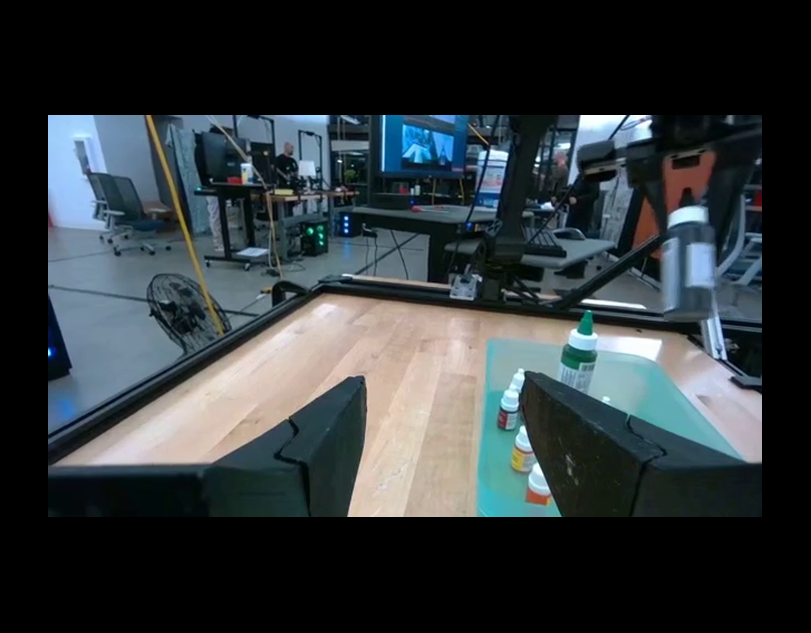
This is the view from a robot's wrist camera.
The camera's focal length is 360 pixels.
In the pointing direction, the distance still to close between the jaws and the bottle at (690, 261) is twenty-one centimetres.
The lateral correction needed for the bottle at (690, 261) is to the right.
